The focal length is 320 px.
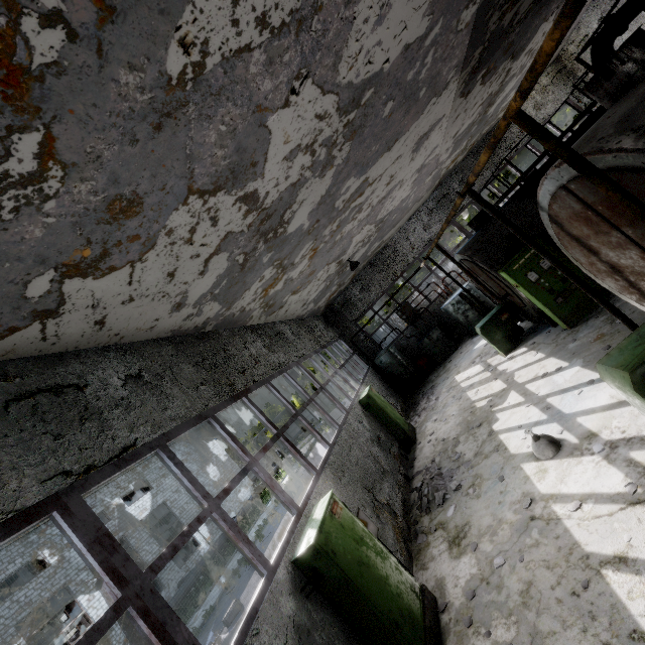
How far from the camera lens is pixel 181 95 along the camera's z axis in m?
3.21

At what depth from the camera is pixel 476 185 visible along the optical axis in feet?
57.9

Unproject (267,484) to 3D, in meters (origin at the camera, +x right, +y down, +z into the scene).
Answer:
(-0.96, 2.84, 5.65)

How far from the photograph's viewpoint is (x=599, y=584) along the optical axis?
3783mm

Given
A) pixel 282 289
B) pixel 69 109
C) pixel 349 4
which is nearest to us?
pixel 69 109

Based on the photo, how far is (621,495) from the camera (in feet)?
14.4

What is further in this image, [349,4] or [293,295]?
[293,295]

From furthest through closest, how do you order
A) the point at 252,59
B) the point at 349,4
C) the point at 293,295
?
the point at 293,295, the point at 349,4, the point at 252,59

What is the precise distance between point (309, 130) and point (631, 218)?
15.0 ft

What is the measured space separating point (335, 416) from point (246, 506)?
14.6 meters

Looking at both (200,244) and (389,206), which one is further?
(389,206)

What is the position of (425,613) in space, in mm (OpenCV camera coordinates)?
(1612, 4536, 5031)

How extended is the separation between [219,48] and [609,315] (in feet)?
32.3

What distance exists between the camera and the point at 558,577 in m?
4.19

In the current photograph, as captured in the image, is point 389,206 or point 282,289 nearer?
point 282,289

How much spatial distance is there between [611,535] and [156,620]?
5349 mm

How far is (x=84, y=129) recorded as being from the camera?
2781 millimetres

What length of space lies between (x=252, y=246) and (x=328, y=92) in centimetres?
302

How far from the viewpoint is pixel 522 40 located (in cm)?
1020

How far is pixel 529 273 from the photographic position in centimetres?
923

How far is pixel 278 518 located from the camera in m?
20.9

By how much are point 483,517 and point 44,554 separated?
2853 centimetres

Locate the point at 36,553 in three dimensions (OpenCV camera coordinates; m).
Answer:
(-18.56, 15.03, 20.95)
